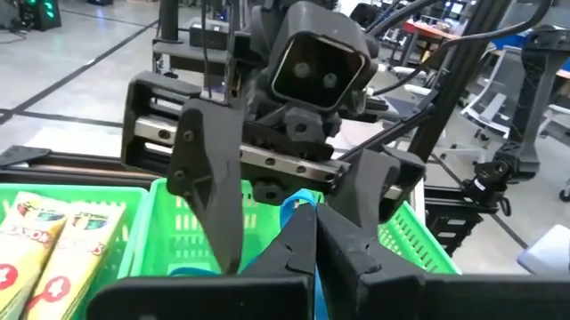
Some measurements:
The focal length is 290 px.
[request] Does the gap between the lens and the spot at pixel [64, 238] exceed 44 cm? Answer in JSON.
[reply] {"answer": false}
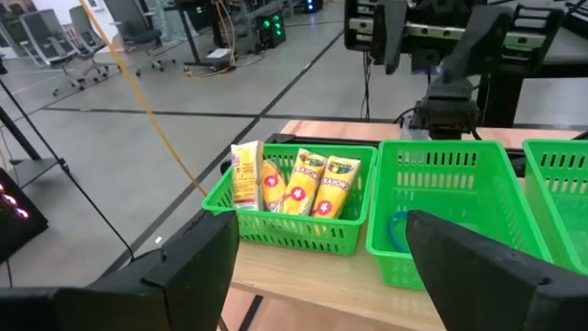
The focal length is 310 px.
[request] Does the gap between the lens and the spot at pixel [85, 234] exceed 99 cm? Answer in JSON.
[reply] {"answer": true}
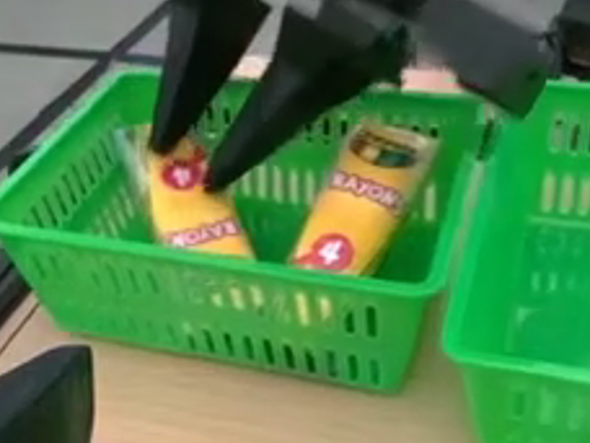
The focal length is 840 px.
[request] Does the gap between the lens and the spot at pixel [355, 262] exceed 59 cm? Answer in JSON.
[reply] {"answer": false}
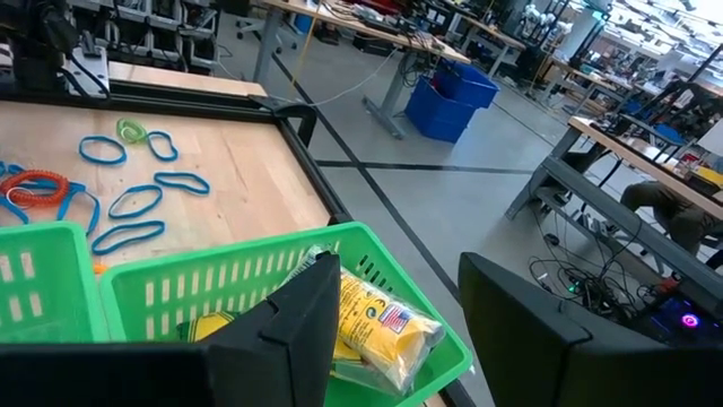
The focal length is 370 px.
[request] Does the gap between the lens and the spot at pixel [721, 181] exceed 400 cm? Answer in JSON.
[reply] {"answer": false}
